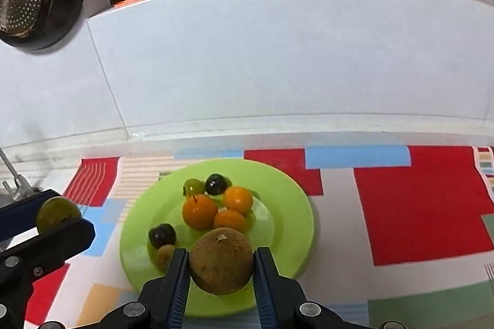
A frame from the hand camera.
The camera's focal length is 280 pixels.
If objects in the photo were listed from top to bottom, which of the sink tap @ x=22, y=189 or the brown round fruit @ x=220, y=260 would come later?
the brown round fruit
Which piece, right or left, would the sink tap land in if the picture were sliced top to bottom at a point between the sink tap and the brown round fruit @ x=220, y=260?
left
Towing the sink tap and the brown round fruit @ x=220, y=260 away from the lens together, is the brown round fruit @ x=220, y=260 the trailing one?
yes
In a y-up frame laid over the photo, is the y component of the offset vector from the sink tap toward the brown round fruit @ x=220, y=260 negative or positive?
negative
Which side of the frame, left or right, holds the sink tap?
left
